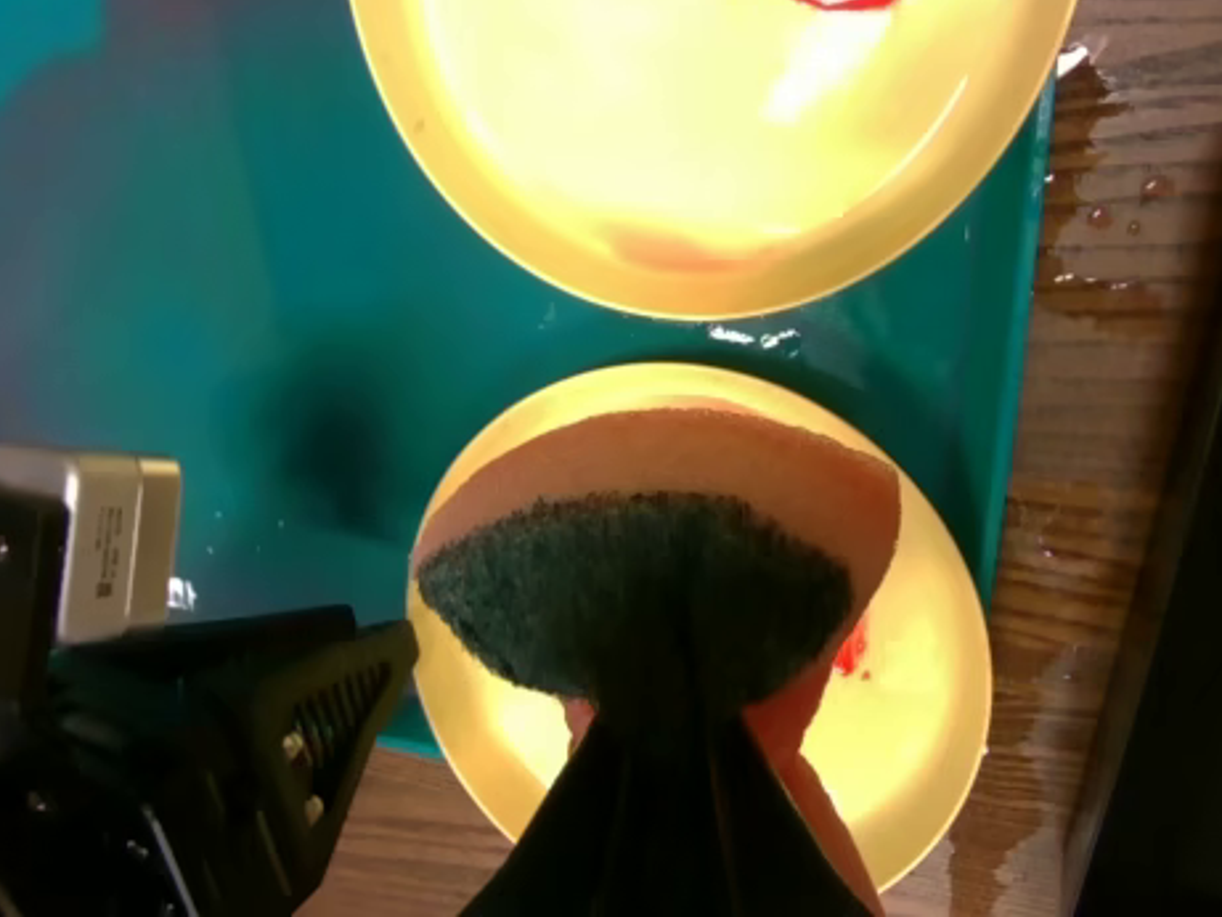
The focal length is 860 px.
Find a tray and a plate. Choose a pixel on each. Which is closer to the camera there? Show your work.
Tray: pixel (205, 292), depth ~ 31.3 cm
Plate: pixel (701, 133), depth ~ 24.3 cm
Depths: 24.3 < 31.3
Closer: plate
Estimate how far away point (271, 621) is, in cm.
24.8
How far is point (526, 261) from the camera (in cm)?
25.3
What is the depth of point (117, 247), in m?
0.32
